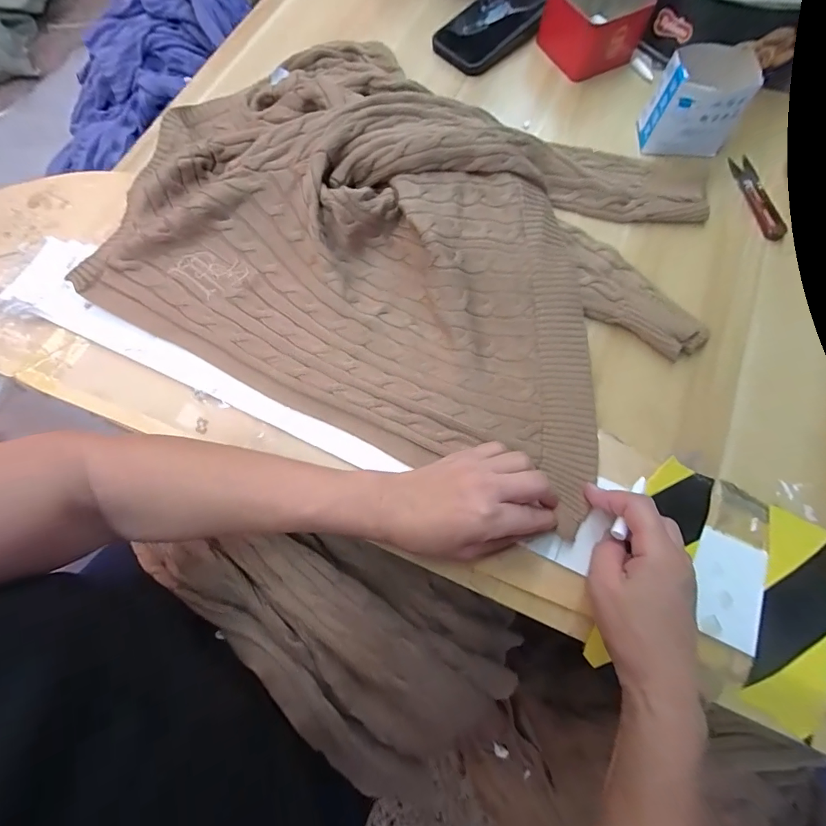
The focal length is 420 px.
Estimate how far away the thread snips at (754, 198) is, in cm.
46.3
